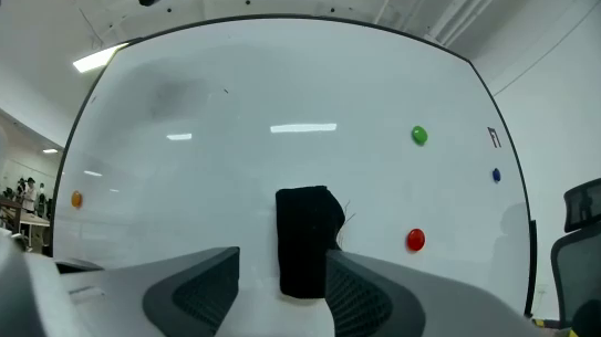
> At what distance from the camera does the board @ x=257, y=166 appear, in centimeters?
21.6 cm
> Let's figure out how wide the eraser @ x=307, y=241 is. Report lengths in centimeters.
6.2 cm
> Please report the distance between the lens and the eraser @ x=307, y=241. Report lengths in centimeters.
16.3 cm
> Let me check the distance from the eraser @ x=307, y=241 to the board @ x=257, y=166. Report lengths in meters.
0.111 m
